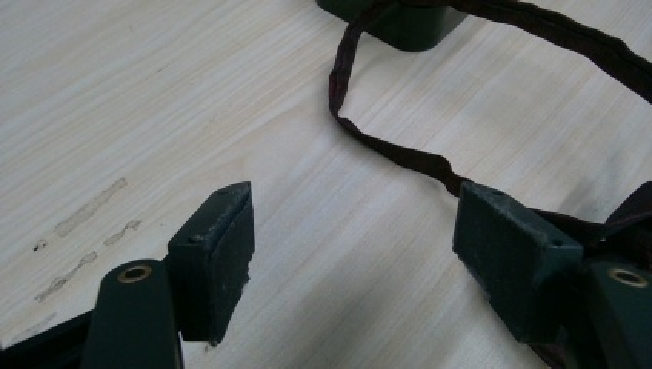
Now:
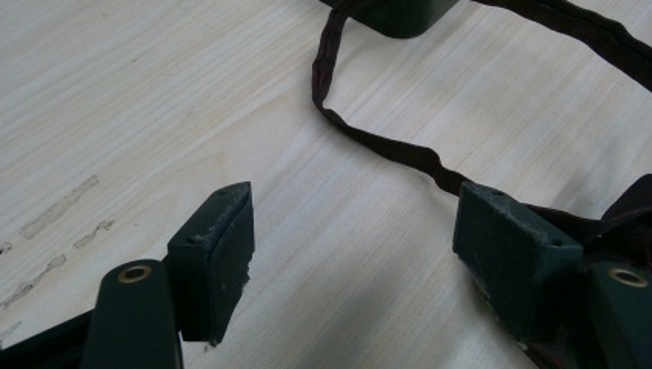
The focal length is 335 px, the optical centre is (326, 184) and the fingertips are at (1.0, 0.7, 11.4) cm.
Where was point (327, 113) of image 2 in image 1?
[342, 121]
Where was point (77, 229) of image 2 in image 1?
[107, 228]
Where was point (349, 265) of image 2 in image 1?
[364, 265]
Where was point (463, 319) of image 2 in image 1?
[473, 318]
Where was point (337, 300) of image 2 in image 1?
[352, 298]
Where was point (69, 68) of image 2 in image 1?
[99, 77]
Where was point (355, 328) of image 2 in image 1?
[370, 324]
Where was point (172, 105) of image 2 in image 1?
[196, 112]
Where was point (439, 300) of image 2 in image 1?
[449, 300]
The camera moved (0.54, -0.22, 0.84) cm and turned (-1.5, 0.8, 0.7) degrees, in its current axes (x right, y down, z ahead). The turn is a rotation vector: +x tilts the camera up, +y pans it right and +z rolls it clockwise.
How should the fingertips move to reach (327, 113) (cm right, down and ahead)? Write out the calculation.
Match in image 1: (342, 121)
Lens distortion: small
With the camera's turn undone = (342, 121) rotated by (1.5, -0.8, -0.7) degrees = (337, 112)
Parallax in x = 337 - 327 = 10 px
Pixels from centre = 337 - 326 = 11 px
Depth = (focal length * move right - pixels from centre * move ahead) / parallax = (335 * 0.54 - 11 * 0.84) / 10 = (180.9 - 9.24) / 10 = 171.66 / 10 = 17.2 cm
Right of the camera = (x - centre x) * depth / focal length = (327 - 326) * 17.2 / 335 = 0.1 cm
Down from the camera = (y - centre y) * depth / focal length = (113 - 184) * 17.2 / 335 = -3.6 cm
Offset = (right, down, depth) - fingertips = (0.1, -3.6, 17.2) - (1.0, 0.7, 11.4) = (-0.9, -4.3, 5.8) cm
If I closed now, would that point be between the fingertips? no
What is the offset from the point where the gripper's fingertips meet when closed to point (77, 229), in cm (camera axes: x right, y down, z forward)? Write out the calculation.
Match in image 1: (107, 228)
Lens distortion: small
With the camera's turn undone = (107, 228) rotated by (1.5, -0.8, -0.7) degrees = (101, 222)
Parallax in x = 101 - 77 = 24 px
Pixels from centre = 101 - 326 = -225 px
Depth = (focal length * move right - pixels from centre * move ahead) / parallax = (335 * 0.54 - (-225) * 0.84) / 24 = (180.9 - (-189)) / 24 = 369.9 / 24 = 15.4 cm
Right of the camera: about -11.6 cm
Down from the camera: about 2.1 cm
Offset = (right, down, depth) - fingertips = (-11.6, 2.1, 15.4) - (1.0, 0.7, 11.4) = (-12.6, 1.4, 4.0) cm
If I closed now, would that point be between the fingertips? no
